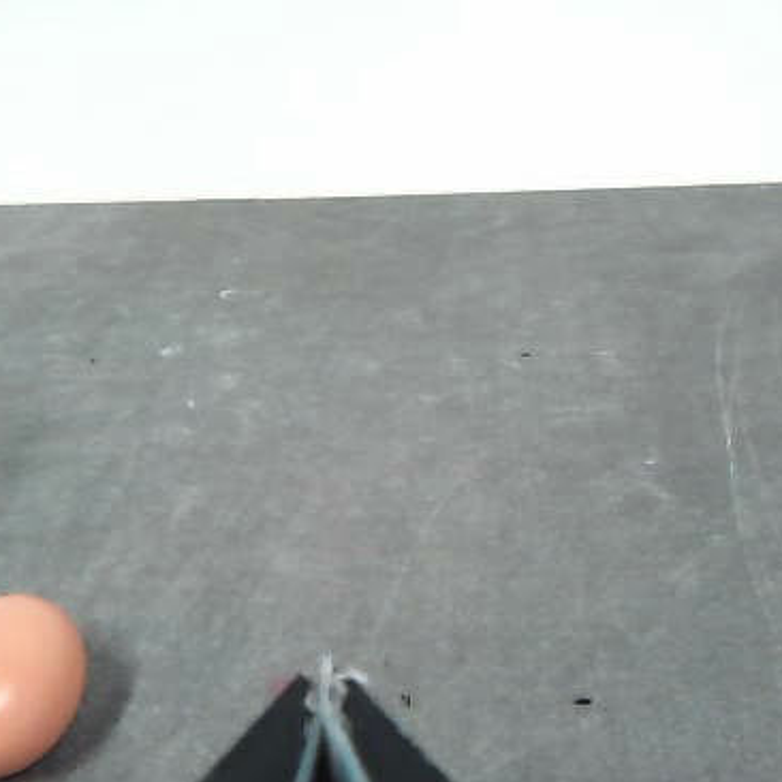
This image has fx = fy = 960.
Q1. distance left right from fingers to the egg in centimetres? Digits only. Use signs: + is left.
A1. +8.9

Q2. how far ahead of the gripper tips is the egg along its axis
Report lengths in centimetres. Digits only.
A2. 10.9

